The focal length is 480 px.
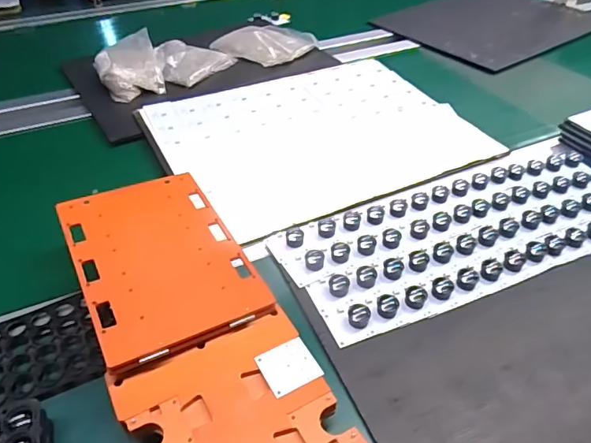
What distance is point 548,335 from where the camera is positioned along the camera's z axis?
1.616 feet

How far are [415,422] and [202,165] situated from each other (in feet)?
1.465

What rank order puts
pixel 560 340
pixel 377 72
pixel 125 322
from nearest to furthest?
pixel 125 322, pixel 560 340, pixel 377 72

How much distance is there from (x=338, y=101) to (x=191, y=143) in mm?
272

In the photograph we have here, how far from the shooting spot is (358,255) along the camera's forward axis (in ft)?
1.838

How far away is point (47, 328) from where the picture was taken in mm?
478

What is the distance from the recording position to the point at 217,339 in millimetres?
439

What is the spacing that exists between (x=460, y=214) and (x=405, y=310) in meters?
0.173

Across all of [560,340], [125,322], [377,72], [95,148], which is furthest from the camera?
[377,72]

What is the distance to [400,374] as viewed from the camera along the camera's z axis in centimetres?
45.3

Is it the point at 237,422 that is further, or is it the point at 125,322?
the point at 125,322

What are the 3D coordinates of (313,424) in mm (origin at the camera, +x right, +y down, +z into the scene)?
(14, 163, 385)

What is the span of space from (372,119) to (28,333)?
581mm

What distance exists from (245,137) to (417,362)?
1.441 feet

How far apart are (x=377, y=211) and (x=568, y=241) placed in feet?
0.736

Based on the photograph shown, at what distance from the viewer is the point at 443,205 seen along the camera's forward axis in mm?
626

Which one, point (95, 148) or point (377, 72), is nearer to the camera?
point (95, 148)

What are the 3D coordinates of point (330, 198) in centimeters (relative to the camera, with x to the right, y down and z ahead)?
(4.7, -3.1, 64.6)

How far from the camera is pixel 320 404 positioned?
1.301 ft

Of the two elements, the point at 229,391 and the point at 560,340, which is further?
the point at 560,340

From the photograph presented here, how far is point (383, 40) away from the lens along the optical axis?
1.089 metres

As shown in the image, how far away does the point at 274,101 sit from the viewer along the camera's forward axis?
0.825 m

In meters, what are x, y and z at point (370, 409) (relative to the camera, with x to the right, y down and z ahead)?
(0.067, 0.167, 0.427)
